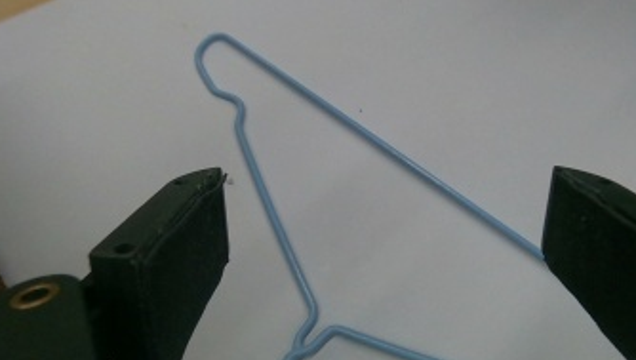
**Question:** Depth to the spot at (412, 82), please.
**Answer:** Estimated at 27.6 cm.

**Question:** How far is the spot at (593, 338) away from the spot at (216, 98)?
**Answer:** I'd say 25.1 cm.

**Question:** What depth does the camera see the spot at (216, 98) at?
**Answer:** Somewhere near 27.5 cm.

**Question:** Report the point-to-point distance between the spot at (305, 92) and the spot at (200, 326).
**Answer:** Straight line: 15.5 cm.

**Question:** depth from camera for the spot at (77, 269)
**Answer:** The depth is 21.9 cm.

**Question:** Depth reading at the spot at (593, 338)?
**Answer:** 19.0 cm, roughly.

